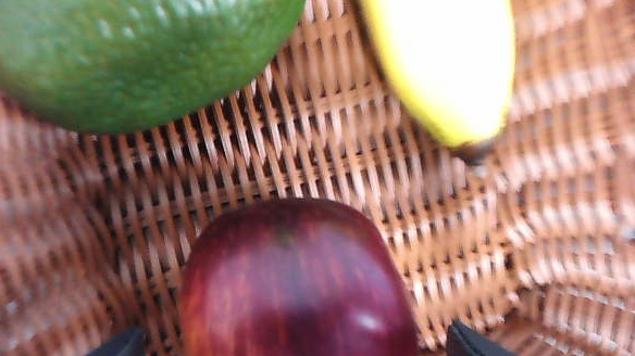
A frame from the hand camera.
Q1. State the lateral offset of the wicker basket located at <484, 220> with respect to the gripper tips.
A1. right by 6.4 centimeters

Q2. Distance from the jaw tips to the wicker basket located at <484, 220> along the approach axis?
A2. roughly 5.7 centimeters

